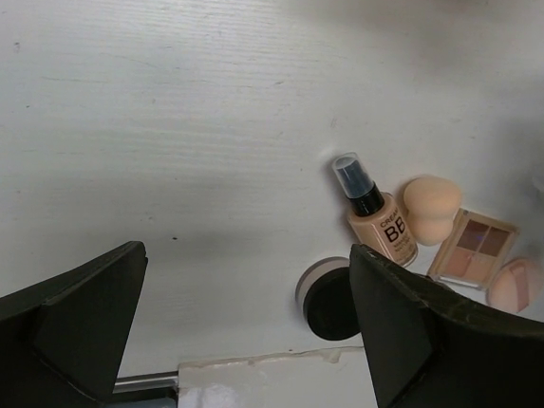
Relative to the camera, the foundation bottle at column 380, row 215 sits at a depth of 26.3 centimetres.
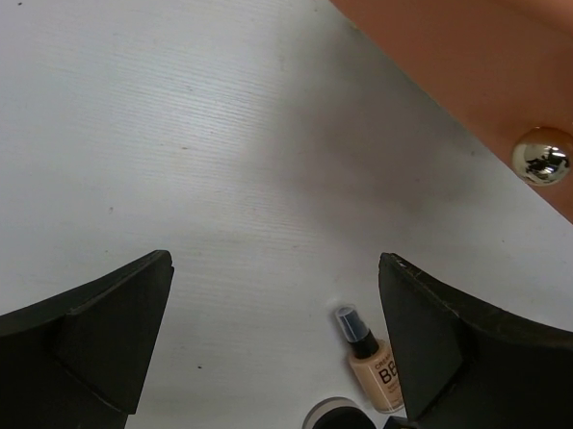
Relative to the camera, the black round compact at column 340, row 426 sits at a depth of 31.0 centimetres.
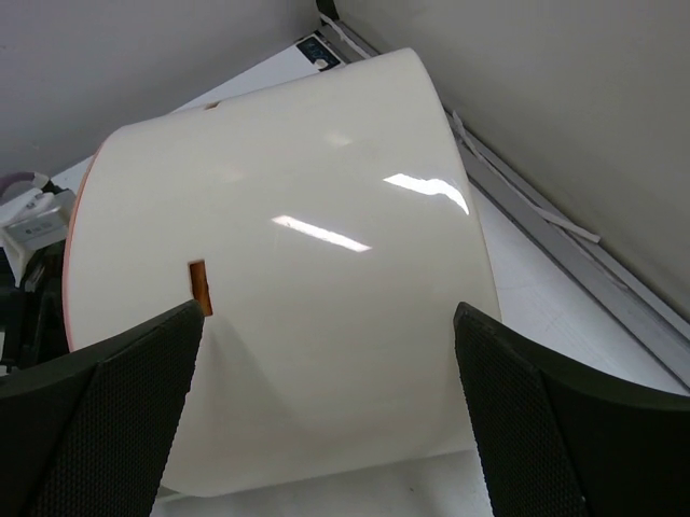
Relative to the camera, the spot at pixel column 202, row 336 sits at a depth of 15.9 centimetres.
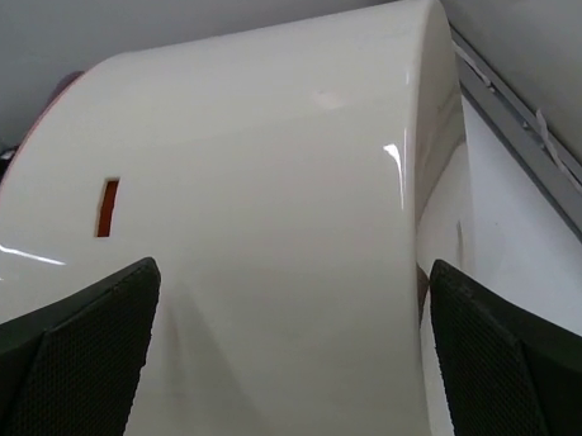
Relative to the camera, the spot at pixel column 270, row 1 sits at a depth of 77.8 centimetres.
